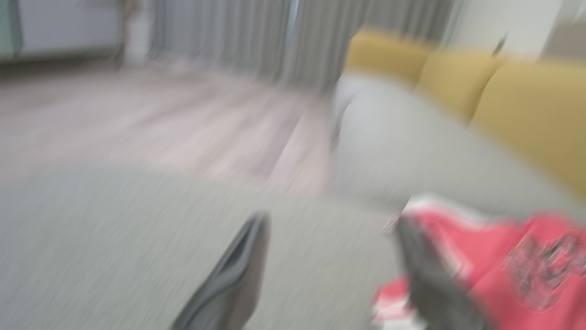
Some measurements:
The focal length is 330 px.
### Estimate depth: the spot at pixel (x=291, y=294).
240 mm

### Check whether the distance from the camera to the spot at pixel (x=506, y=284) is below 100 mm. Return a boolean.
false

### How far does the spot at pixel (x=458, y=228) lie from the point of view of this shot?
382 mm

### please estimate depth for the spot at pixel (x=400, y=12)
3324 mm

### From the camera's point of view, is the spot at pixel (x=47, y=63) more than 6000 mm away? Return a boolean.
false

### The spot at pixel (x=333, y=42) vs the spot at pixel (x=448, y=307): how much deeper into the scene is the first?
3442 mm

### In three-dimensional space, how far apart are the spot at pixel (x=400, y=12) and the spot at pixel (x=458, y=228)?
3465 mm

